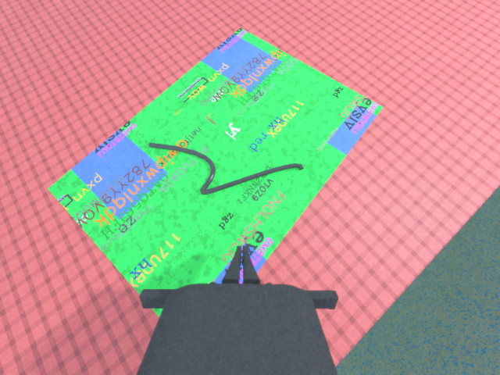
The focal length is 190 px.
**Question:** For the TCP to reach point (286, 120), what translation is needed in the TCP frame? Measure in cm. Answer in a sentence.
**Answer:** It's 6.0 cm to the right, 9.4 cm up and 14.3 cm forward.

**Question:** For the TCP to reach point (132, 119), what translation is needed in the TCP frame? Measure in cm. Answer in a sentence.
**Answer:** It's 15.7 cm to the left, 9.5 cm up and 15.7 cm forward.

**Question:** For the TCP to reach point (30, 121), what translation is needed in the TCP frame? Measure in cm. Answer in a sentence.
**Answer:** It's 30.9 cm to the left, 9.1 cm up and 16.5 cm forward.

